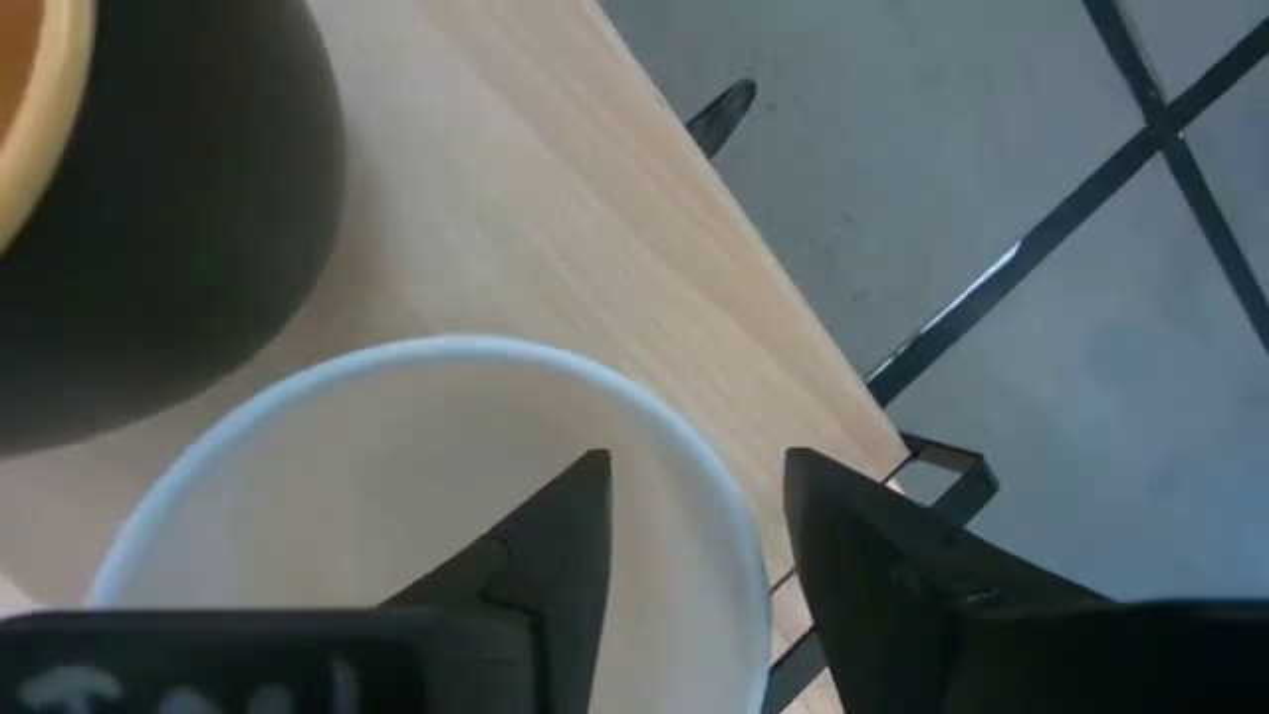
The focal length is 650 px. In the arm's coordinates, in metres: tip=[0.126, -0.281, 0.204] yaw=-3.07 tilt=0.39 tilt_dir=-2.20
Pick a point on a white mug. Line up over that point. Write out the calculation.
White mug: at (399, 498)
Where the gripper would land: (606, 411)
Offset right in the picture ≈ -0.055 m
Offset up in the picture ≈ -0.020 m
Picture right, in the arm's axes = (cos(yaw), sin(yaw)) = (cos(-3.07), sin(-3.07)) = (-0.997, -0.072)
Picture up, in the arm's axes = (-sin(yaw), cos(yaw)) = (0.072, -0.997)
Move = offset right × picture right + offset up × picture up = -0.055 × (-0.997, -0.072) + (-0.020) × (0.072, -0.997) = (0.053, 0.024) m
Goal = tip + move = (0.126, -0.281) + (0.053, 0.024) = (0.179, -0.257) m
Distance to move = √(0.053² + 0.024²) = 0.058 m
Lined up before moving (within 0.02 m)? 0.058 ≥ 0.02, so no
